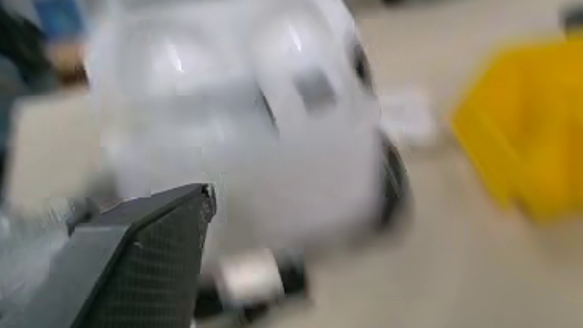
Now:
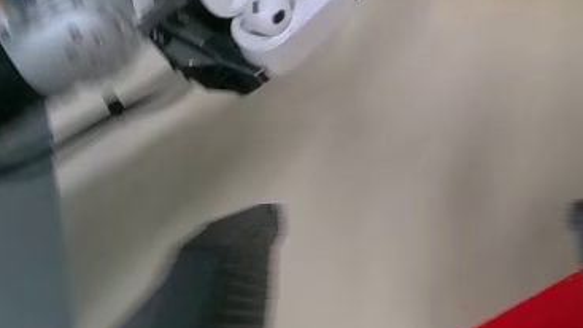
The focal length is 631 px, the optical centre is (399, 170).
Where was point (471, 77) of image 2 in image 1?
out of view
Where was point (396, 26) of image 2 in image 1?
[423, 270]
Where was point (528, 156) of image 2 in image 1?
out of view
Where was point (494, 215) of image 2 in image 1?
out of view
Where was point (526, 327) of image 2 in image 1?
out of view
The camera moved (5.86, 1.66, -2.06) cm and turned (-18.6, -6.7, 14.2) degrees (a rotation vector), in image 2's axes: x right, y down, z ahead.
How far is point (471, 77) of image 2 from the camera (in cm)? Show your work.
In image 1: out of view, so can't triangulate
Depth ≈ 33.0 cm
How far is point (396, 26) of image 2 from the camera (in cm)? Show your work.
In image 1: (423, 270)
Lens distortion: small
With the camera's turn undone = (423, 270) rotated by (18.6, 6.7, -14.2) degrees = (496, 47)
Parallax in x = 496 - 396 = 100 px
Pixels from centre = 496 - 399 = 97 px
Depth = (focal length * move right - pixels from centre * move ahead) / parallax = (631 * 5.86 - 97 * (-2.06)) / 100 = (3697.66 - (-199.82)) / 100 = 3897.48 / 100 = 39.0 cm
